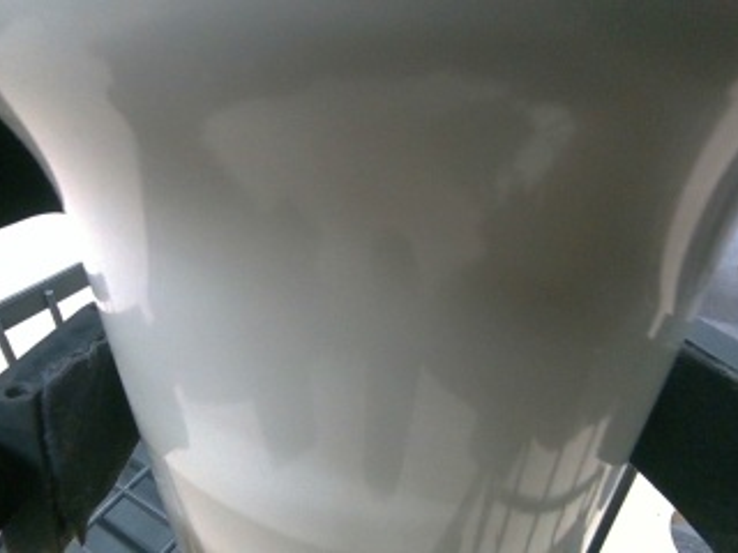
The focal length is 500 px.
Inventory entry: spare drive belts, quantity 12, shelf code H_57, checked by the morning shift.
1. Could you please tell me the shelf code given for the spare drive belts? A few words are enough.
Shelf code H_57
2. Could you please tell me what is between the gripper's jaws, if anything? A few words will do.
A smooth, glossy white object
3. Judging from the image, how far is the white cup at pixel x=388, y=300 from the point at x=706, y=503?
roughly 6.0 centimetres
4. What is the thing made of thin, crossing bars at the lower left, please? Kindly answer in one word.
Rack
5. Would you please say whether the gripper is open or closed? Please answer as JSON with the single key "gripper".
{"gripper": "open"}
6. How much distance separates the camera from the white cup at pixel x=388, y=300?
roughly 5.0 centimetres
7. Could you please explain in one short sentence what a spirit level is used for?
A spirit level is used to check whether a surface is perfectly horizontal or vertical.
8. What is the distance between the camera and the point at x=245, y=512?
roughly 6.6 centimetres
